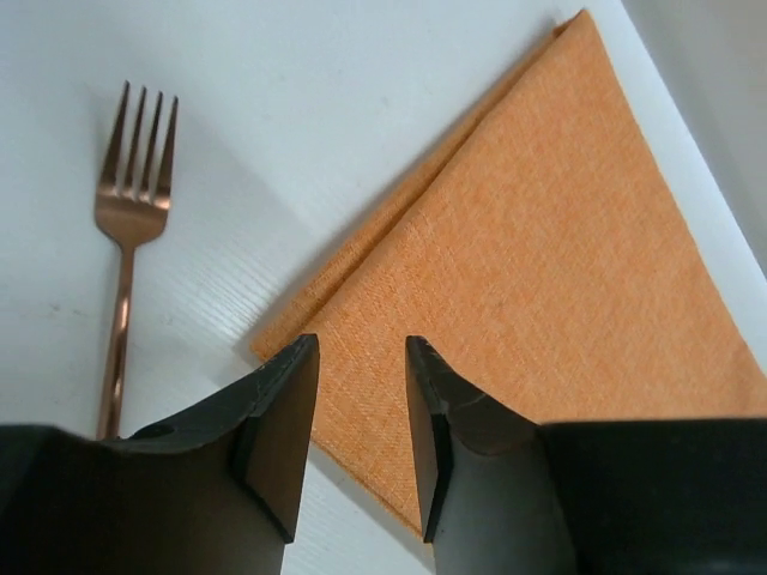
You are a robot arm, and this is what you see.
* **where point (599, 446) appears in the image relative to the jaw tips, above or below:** Below.
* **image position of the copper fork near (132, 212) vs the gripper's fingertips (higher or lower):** Higher.
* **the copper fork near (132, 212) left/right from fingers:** Left: 9.6 centimeters.
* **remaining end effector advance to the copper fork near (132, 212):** 6.2 centimeters.
